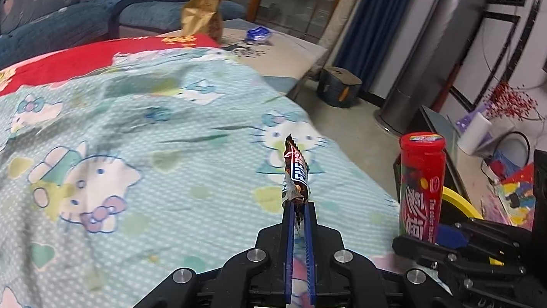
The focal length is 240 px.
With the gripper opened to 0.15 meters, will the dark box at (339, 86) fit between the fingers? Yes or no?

no

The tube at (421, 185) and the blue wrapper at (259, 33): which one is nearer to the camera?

The tube is closer.

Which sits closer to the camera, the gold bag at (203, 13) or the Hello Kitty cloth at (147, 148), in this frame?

The Hello Kitty cloth is closest.

